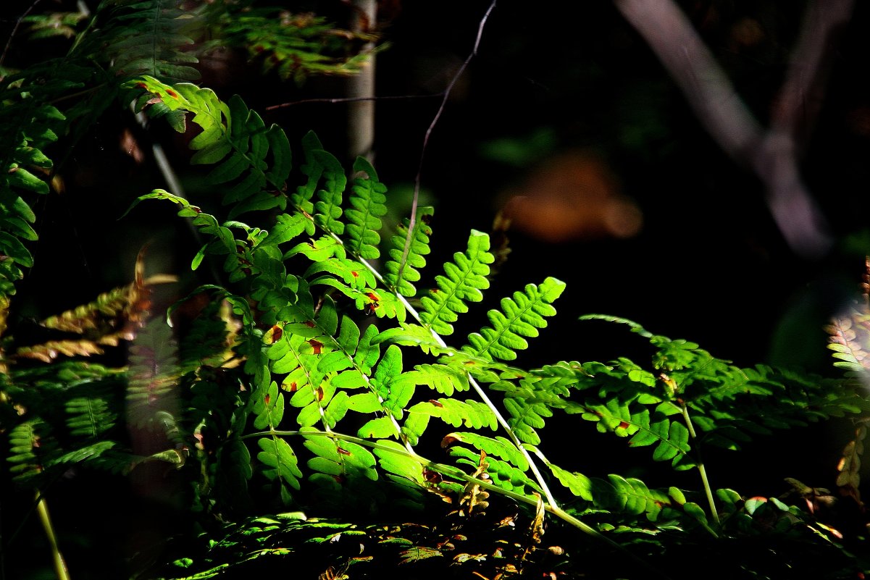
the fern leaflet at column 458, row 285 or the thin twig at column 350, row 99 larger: the thin twig
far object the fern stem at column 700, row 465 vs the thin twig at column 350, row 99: the thin twig
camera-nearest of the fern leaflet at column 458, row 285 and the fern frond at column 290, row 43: the fern leaflet
